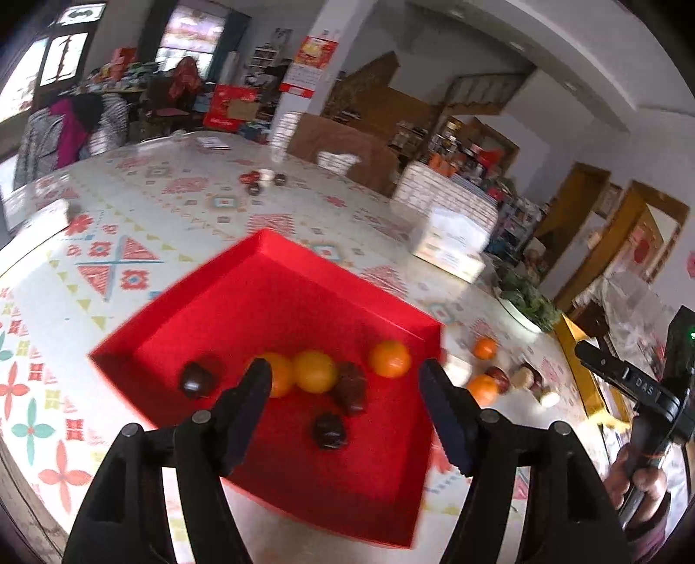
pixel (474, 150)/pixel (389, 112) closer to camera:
pixel (474, 150)
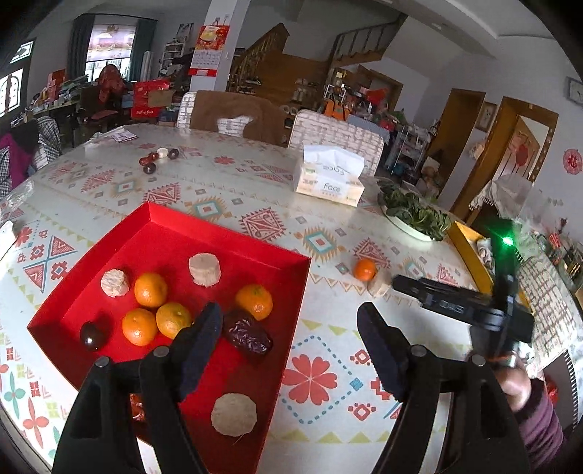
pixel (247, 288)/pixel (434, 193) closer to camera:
pixel (247, 288)
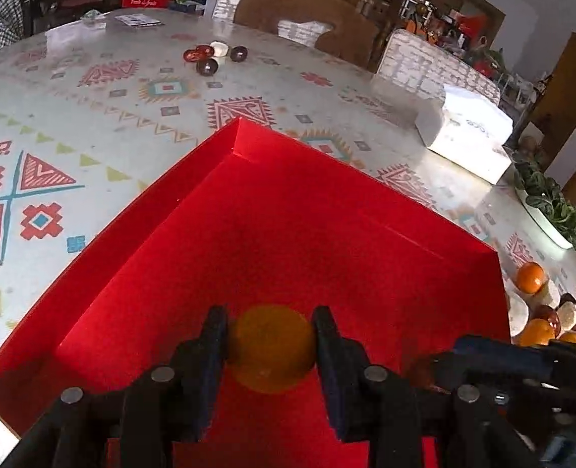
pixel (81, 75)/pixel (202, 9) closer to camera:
pixel (81, 75)
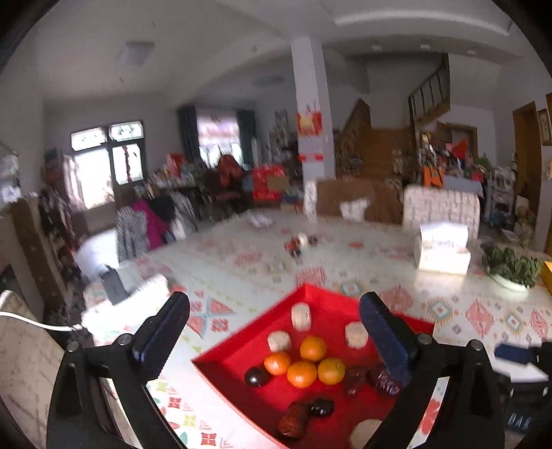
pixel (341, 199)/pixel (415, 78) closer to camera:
pixel (341, 199)
